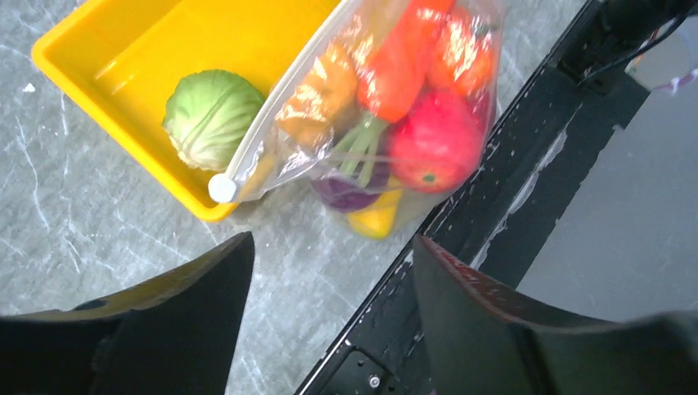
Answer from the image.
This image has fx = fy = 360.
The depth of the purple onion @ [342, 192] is 27 centimeters.
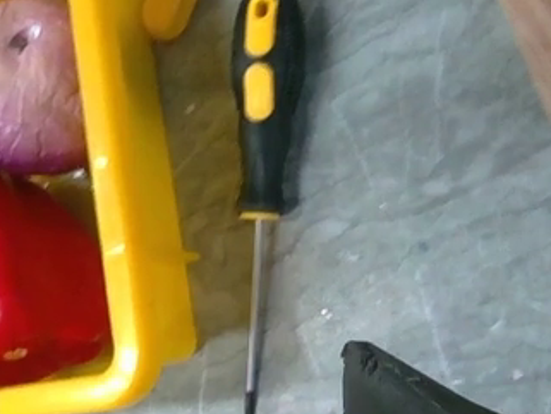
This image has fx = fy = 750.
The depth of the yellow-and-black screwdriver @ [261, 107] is 26 centimeters.
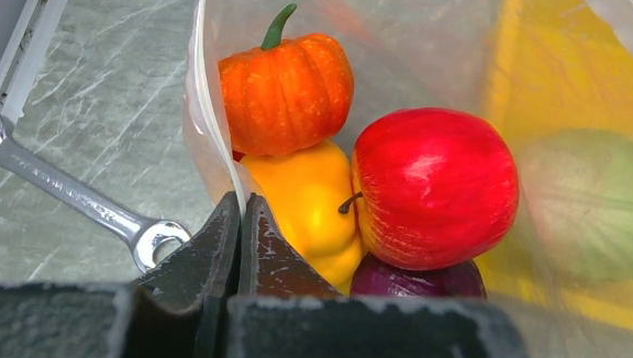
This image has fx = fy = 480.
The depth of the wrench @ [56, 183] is 34 centimeters.
